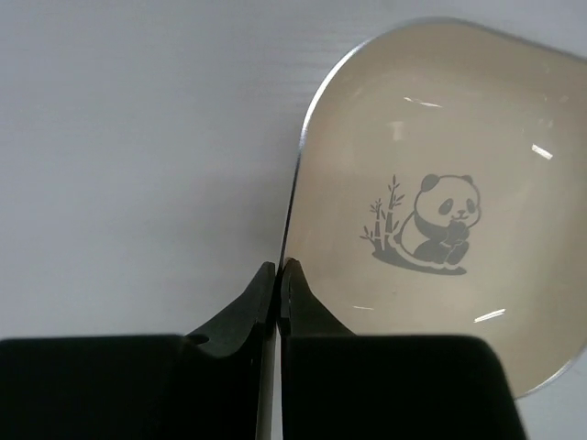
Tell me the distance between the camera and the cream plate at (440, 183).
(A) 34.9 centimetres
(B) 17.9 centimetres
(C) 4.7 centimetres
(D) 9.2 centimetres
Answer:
B
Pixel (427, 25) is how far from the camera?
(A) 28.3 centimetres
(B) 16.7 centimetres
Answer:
B
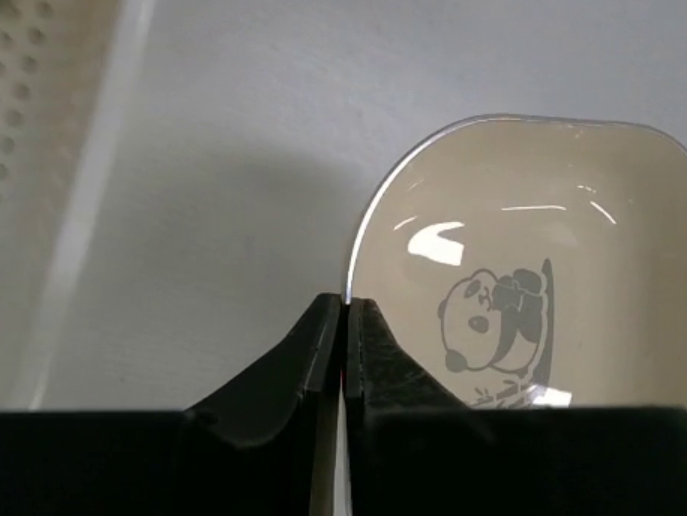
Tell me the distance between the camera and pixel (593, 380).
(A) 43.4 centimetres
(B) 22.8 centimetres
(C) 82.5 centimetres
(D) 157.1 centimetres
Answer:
B
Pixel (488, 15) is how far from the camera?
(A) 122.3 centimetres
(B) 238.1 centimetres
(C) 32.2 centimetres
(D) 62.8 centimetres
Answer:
C
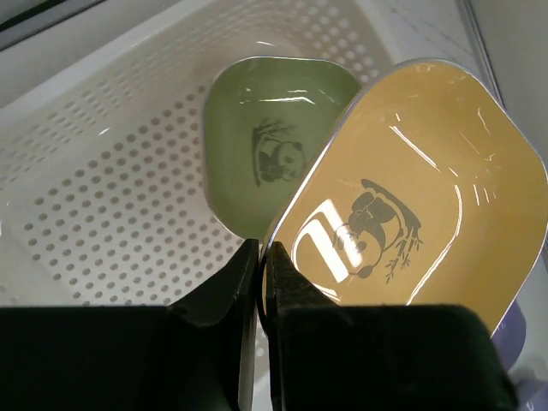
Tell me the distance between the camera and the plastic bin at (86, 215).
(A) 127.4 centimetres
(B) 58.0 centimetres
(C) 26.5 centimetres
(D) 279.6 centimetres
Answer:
C
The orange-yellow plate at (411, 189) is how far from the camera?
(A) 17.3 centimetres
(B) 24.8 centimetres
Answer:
A
